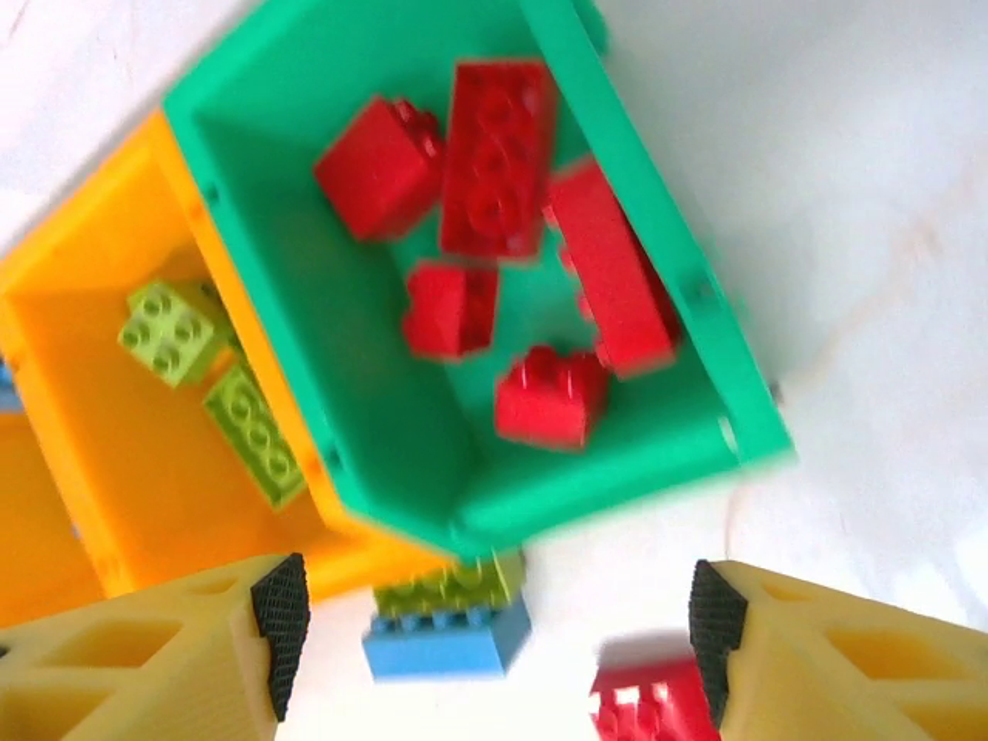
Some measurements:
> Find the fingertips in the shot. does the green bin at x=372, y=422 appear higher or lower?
Higher
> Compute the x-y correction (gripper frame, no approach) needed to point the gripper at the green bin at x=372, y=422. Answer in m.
Left by 0.040 m / down by 0.030 m
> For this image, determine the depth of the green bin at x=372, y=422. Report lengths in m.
0.194 m
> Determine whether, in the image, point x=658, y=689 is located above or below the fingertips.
Below
